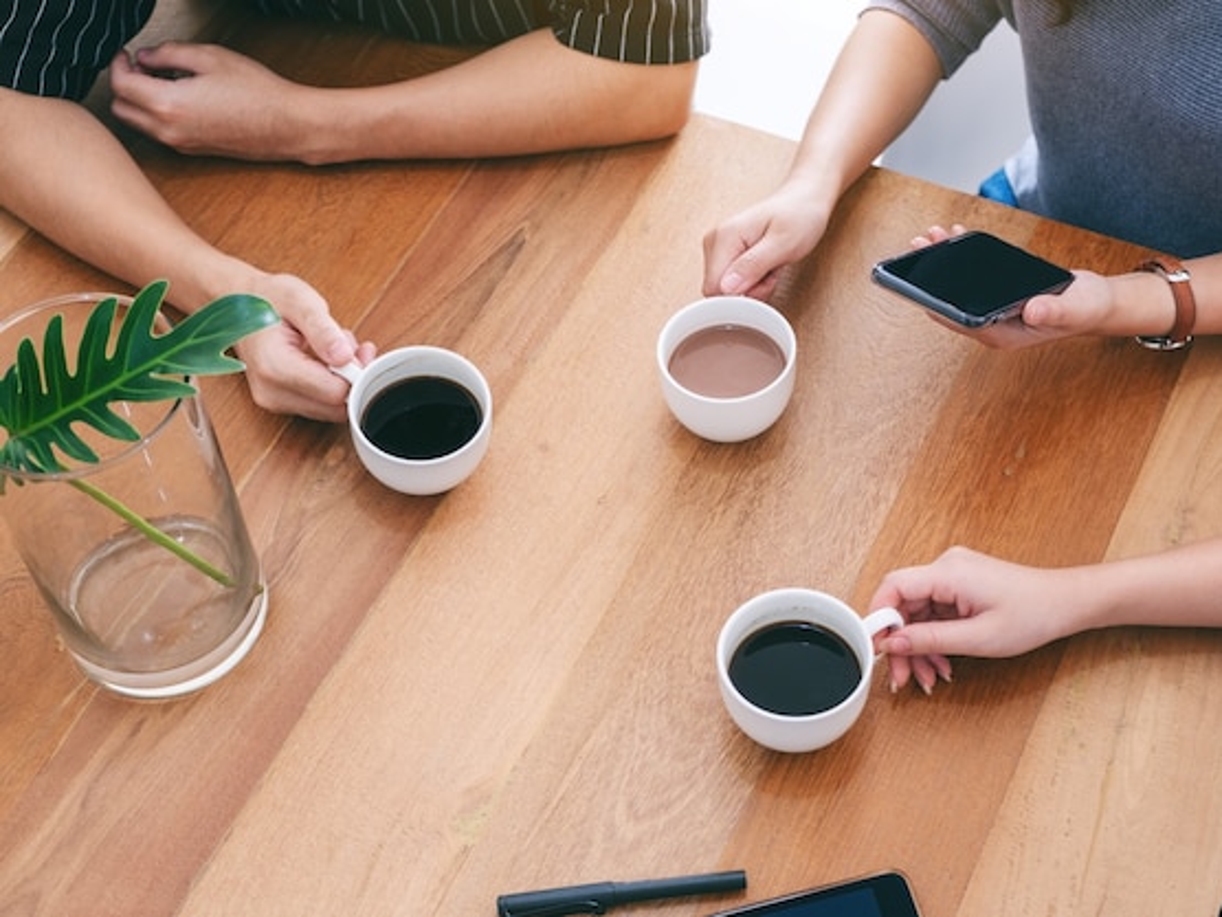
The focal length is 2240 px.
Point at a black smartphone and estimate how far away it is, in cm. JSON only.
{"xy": [972, 278], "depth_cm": 141.1}
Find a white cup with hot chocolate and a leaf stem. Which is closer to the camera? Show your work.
White cup with hot chocolate: pixel (728, 366), depth ≈ 142.0 cm
Leaf stem: pixel (154, 533), depth ≈ 126.6 cm
Depths: 126.6 < 142.0
Answer: leaf stem
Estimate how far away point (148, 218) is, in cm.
146.8
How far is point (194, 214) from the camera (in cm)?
151.4
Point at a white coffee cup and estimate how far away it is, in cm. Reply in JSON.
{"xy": [823, 621], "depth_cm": 130.3}
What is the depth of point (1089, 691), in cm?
131.4
